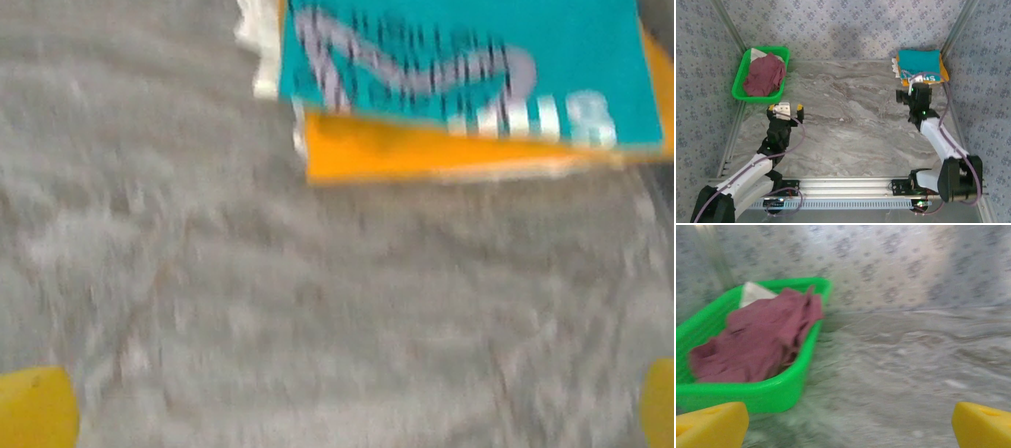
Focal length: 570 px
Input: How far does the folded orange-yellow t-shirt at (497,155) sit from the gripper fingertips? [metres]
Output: 0.260
